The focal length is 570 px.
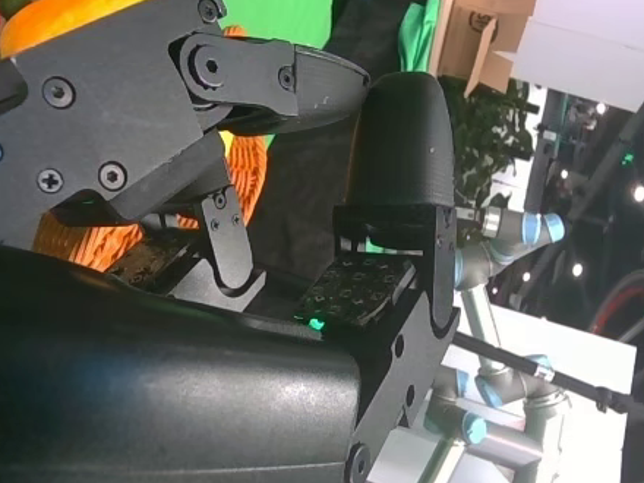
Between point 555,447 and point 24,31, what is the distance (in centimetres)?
172.4

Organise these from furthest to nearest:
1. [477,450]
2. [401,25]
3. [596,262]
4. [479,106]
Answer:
[596,262] > [479,106] > [477,450] > [401,25]

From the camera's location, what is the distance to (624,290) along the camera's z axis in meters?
5.070

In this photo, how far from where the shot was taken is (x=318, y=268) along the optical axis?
994 mm

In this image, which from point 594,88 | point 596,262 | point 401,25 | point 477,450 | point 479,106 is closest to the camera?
point 401,25

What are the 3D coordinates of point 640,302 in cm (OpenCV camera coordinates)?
(286.5, 55.0, 490.3)

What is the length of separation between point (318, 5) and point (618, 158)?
5124mm

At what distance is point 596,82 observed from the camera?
2.557 meters

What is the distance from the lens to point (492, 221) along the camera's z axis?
129.4cm

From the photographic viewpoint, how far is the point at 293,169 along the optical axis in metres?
1.080

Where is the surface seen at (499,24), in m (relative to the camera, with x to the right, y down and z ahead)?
(0.714, -0.875, 2.209)

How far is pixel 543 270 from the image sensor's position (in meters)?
5.241

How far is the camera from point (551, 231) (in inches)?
51.59

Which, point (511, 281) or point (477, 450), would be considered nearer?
point (477, 450)

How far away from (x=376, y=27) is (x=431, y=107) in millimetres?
1117

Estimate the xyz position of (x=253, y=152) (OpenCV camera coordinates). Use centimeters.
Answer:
(-5.8, -7.7, 49.7)

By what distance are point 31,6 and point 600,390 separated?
37.47 inches

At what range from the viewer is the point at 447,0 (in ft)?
6.564

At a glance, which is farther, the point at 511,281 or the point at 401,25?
the point at 511,281

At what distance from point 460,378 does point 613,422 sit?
698 mm

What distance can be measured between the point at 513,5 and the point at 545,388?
1457 millimetres

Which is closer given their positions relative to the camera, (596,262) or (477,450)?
(477,450)

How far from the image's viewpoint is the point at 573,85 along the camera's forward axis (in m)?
2.611
